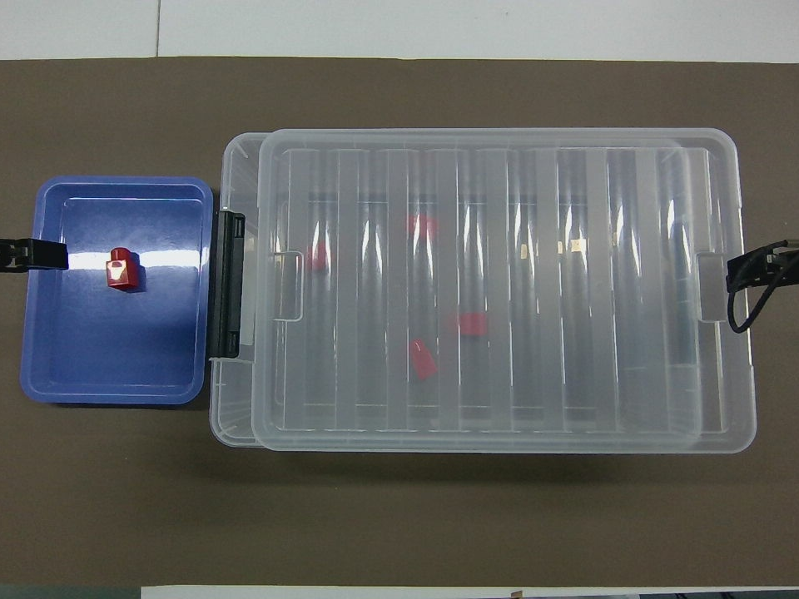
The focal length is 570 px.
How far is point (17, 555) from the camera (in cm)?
80.9
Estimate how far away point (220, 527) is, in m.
0.818
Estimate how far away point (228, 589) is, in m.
0.814
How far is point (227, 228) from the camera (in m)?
0.699
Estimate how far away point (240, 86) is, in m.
0.892
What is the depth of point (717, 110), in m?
0.886
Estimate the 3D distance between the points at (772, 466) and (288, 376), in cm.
71.3
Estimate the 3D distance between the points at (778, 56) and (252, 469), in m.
1.040
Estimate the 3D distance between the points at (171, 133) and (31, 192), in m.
0.232
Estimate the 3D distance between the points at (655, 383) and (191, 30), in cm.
85.7
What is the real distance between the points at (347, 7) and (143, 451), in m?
0.752
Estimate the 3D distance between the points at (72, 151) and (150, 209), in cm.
15.5
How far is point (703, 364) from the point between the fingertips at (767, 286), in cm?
12.0
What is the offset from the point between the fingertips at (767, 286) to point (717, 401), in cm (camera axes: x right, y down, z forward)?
-6.7, 13.4, -1.4
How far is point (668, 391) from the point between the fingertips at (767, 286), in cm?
17.5
